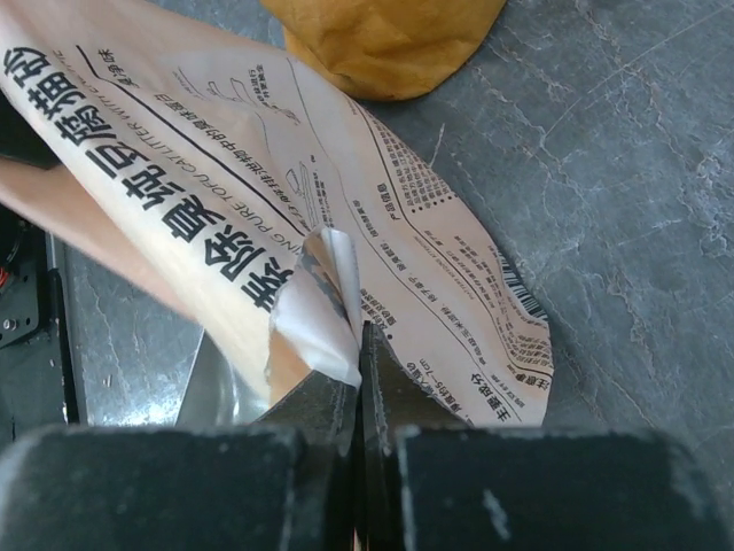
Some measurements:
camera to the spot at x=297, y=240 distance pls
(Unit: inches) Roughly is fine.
5 in
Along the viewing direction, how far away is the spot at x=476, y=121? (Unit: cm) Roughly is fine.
28 cm
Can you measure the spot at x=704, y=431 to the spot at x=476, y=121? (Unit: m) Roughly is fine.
0.19 m
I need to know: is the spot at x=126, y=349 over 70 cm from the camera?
no
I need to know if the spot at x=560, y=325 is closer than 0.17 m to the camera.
no
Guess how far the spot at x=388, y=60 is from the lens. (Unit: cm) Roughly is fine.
29 cm
